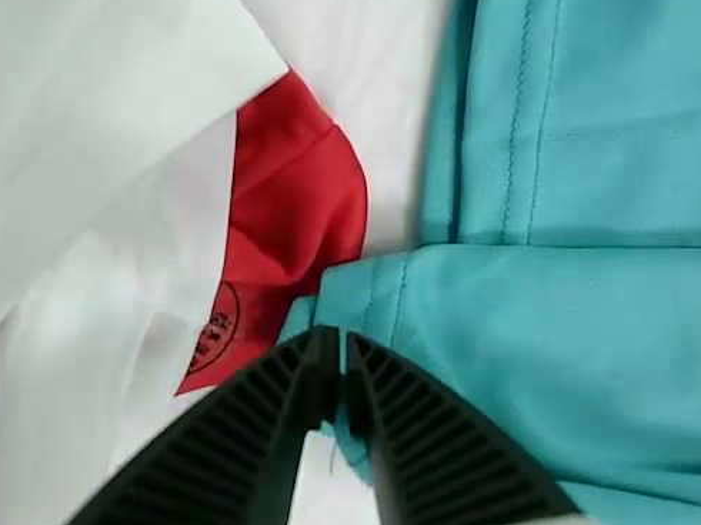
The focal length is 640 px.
The scene depth at the red cloth near (294, 218) is 15.3 cm.
From the red cloth near (294, 218) to the spot at (226, 277) it is 2.1 cm.
The z-distance from the camera to the spot at (320, 340) is 12.6 cm.
The z-distance from the camera to the spot at (477, 331) is 16.1 cm.
The scene depth at the spot at (337, 134) is 15.2 cm.
The distance from the camera to the spot at (226, 277) is 15.3 cm.
